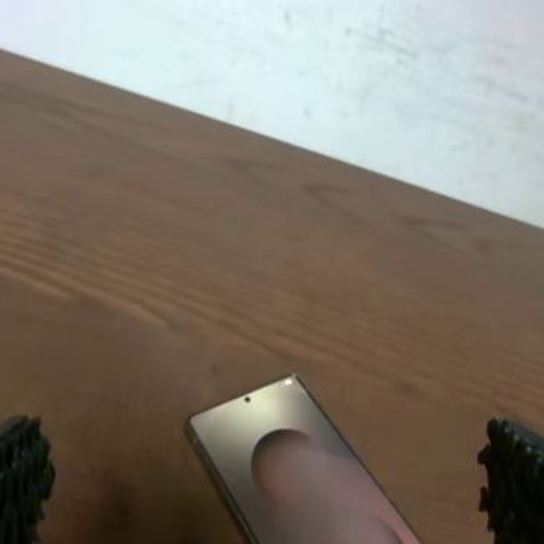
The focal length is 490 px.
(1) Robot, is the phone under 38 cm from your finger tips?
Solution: yes
